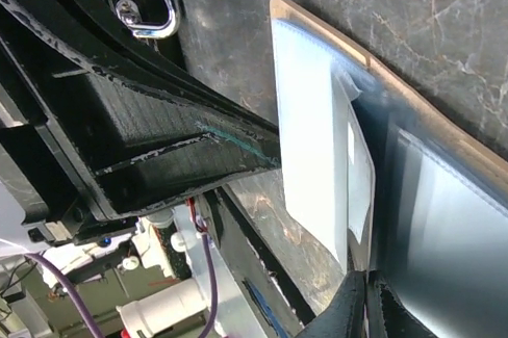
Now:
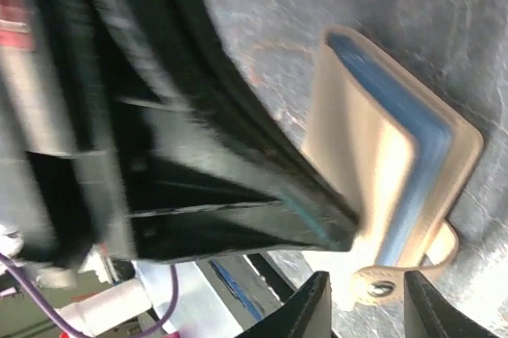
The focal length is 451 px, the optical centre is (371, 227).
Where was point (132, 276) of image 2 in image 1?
[189, 275]
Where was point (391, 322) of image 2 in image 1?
out of view
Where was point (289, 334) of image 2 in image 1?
on the gripper
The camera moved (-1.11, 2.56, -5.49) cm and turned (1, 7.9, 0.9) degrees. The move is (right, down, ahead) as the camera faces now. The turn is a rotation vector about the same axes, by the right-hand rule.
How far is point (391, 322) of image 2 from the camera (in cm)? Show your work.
Match in image 1: out of view, so can't triangulate
Estimated depth ≈ 24.2 cm
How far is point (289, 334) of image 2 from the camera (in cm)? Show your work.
Match in image 1: it moves with the camera, so can't triangulate
Estimated depth ≈ 8.9 cm
